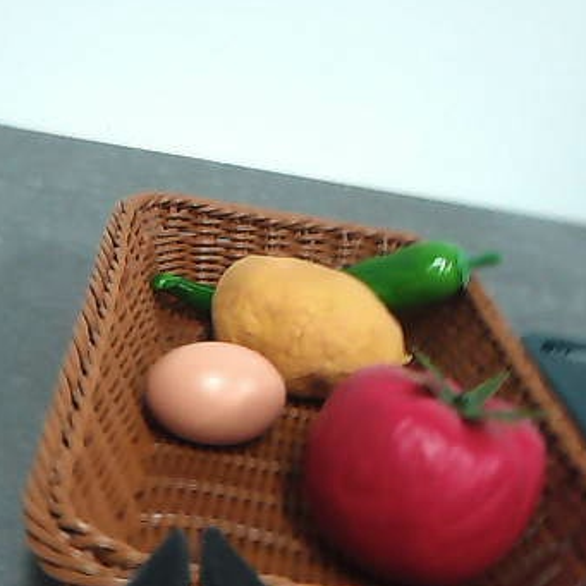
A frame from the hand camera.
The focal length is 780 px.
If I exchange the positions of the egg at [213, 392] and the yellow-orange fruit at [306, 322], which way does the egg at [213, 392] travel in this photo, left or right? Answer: right
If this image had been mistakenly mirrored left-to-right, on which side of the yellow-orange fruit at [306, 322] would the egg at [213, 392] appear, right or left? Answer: right
